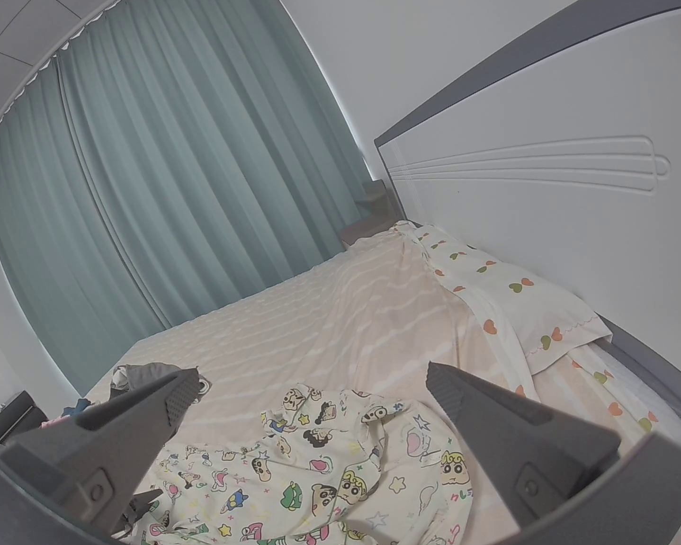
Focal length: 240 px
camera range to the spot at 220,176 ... 4.3 ft
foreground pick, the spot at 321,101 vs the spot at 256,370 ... the spot at 256,370
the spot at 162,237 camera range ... 4.4 ft
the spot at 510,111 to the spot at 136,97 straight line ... 6.4 ft
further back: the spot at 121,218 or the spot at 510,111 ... the spot at 121,218
